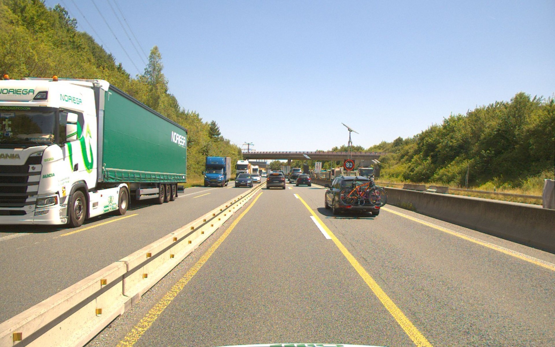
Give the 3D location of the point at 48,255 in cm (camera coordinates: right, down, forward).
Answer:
(-421, 146, 843)

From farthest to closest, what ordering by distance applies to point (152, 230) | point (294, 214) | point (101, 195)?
point (294, 214), point (101, 195), point (152, 230)

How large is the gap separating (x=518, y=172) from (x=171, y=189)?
5121 cm

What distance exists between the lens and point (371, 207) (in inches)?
629

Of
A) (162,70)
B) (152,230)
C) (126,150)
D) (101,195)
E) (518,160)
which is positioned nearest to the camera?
(152,230)

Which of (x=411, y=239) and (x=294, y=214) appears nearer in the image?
(x=411, y=239)

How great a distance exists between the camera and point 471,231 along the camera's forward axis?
1301 centimetres

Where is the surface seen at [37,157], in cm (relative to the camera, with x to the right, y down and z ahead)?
(-643, -32, 1227)

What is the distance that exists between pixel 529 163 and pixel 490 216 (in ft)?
172

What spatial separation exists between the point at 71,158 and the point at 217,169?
1564 inches

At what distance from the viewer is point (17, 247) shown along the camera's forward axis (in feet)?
31.0

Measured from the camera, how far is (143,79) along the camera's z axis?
63.5 m

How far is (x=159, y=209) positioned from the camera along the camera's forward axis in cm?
1902

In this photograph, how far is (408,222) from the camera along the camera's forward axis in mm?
15341

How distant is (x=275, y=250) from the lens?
945 centimetres

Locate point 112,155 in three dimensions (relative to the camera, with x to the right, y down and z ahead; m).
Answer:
(-5.57, -0.49, 15.32)

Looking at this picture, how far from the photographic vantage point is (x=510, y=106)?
64135 mm

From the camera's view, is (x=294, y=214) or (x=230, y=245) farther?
(x=294, y=214)

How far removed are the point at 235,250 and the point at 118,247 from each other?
2.47 meters

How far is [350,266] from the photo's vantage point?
25.7 feet

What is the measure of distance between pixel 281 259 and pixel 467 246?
178 inches

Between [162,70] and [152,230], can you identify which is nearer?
[152,230]

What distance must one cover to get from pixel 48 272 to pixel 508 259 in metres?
8.02
